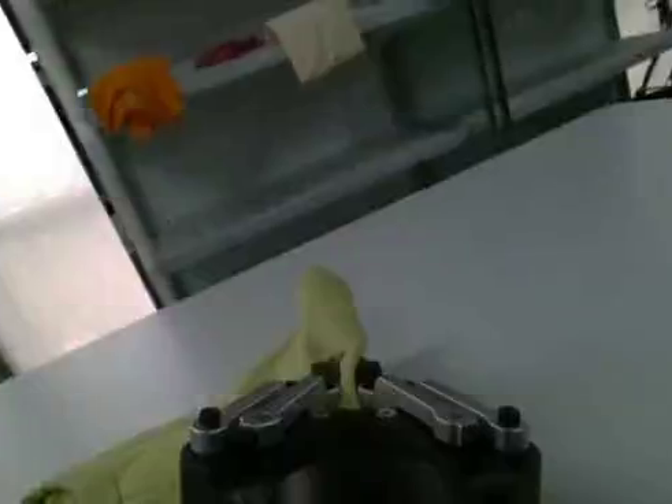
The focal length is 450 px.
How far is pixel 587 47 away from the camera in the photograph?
1.825 metres

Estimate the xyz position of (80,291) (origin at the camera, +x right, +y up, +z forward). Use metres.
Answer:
(-0.916, -0.140, 1.570)

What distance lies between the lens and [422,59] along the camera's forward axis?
1.488m

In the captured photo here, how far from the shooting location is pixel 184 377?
38.8cm

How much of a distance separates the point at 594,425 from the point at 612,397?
0.021 m

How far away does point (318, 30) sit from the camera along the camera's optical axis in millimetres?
1081

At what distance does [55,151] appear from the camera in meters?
1.442

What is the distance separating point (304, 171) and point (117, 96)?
0.621m

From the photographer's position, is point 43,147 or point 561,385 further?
point 43,147

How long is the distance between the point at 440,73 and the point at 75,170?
1.258m

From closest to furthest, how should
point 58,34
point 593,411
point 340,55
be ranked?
1. point 593,411
2. point 340,55
3. point 58,34

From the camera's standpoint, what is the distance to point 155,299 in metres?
0.982

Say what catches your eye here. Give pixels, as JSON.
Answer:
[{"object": "T-shirt", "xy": [323, 330]}]

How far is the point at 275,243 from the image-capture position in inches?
59.33

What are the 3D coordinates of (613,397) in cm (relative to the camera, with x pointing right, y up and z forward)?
(13.8, -7.3, 22.8)

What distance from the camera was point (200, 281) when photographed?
4.743 feet

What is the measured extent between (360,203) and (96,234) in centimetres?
92.9

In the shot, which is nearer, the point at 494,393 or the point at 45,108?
the point at 494,393
